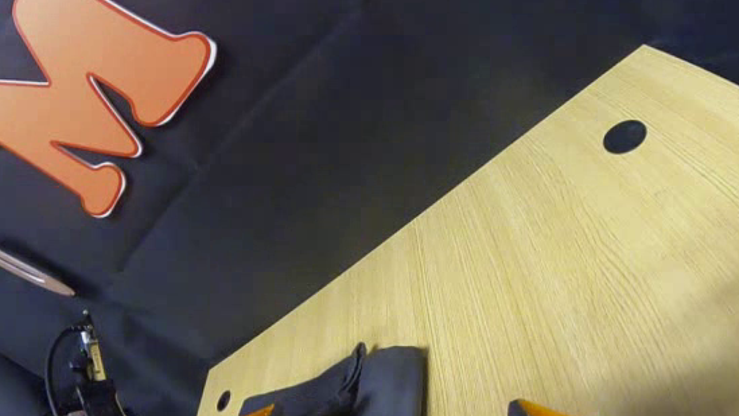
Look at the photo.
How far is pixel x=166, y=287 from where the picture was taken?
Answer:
28.1 inches
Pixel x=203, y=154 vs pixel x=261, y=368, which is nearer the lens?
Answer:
pixel x=203, y=154
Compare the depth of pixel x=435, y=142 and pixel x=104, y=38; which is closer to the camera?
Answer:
pixel x=104, y=38
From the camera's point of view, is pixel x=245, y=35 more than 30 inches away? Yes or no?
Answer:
no
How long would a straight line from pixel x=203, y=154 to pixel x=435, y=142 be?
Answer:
12.1 inches
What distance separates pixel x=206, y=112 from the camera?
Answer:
19.4 inches
